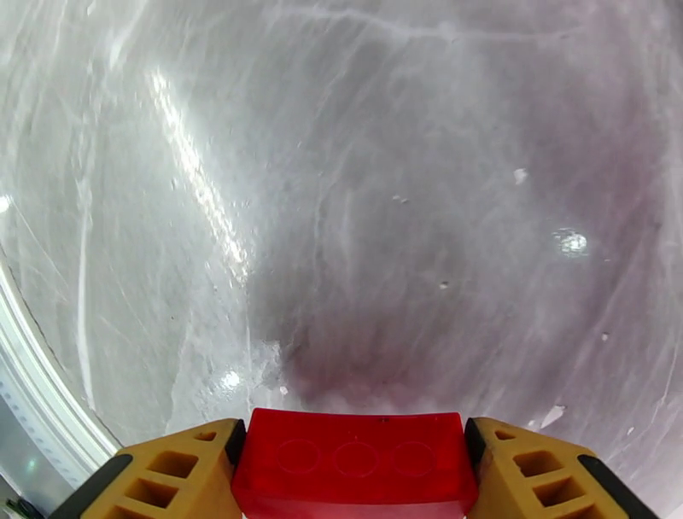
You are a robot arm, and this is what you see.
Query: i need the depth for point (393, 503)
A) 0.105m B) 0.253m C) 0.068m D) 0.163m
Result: C
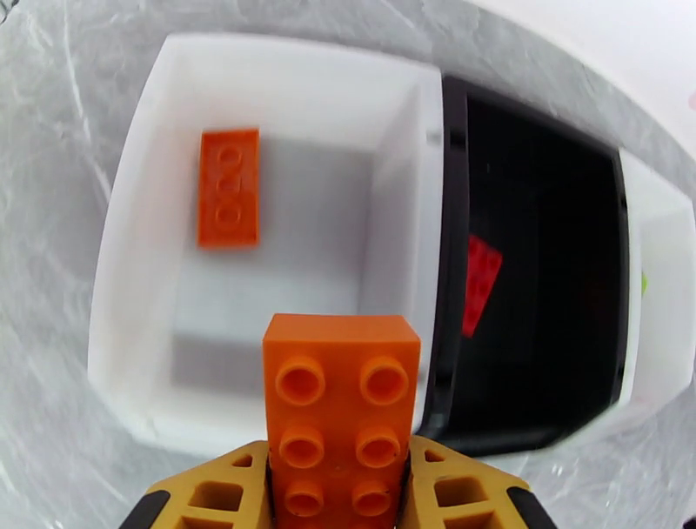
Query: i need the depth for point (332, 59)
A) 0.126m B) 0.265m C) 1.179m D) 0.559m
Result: A
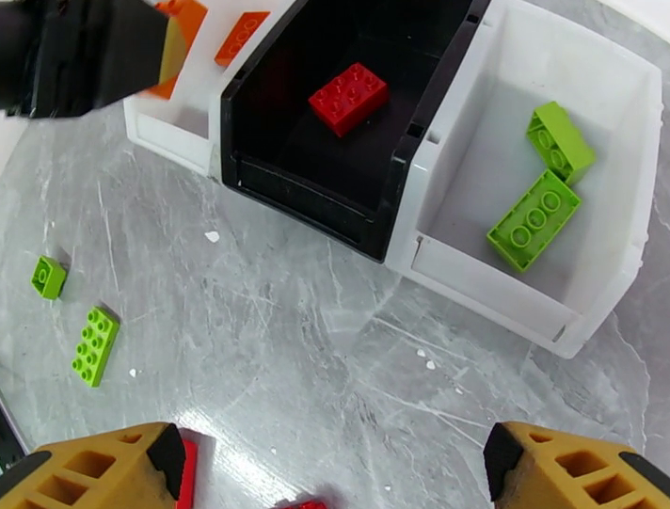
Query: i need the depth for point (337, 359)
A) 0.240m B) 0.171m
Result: A
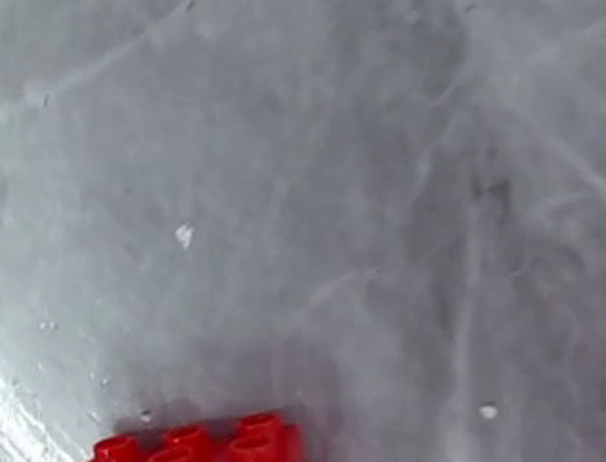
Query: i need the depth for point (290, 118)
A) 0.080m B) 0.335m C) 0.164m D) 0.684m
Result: C
